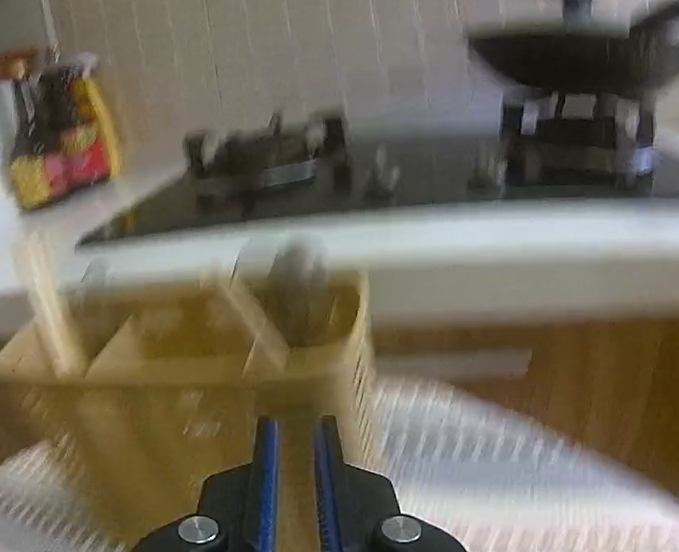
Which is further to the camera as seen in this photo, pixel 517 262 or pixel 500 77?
pixel 500 77

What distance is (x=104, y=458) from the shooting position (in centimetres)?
21.2

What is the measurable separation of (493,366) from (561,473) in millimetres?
115

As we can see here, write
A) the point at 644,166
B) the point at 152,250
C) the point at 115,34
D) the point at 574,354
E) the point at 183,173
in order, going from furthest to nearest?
the point at 115,34
the point at 183,173
the point at 644,166
the point at 152,250
the point at 574,354

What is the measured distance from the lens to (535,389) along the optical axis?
374 millimetres

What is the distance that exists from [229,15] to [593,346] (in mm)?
812

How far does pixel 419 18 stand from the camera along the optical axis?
779mm

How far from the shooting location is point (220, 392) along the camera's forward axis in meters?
0.177

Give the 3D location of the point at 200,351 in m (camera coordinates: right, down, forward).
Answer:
(-0.075, 0.041, 0.257)

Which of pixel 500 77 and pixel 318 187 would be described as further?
pixel 500 77

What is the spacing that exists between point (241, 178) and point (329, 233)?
24.0 centimetres

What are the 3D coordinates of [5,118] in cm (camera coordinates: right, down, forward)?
(-60.0, -30.6, 71.8)

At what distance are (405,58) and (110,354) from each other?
754mm

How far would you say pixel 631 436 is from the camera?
389 millimetres

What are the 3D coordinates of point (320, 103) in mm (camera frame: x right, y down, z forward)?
(-31, -317, 868)

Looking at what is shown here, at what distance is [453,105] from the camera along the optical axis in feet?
2.747

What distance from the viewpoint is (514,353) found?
358 millimetres

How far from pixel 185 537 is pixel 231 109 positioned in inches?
35.99

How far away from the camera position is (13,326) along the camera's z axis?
40.7cm

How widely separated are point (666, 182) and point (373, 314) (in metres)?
0.347

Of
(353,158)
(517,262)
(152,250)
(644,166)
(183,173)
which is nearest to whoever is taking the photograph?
(517,262)

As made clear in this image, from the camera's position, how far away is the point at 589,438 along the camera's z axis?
0.393 metres

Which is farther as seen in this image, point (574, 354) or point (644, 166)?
point (644, 166)
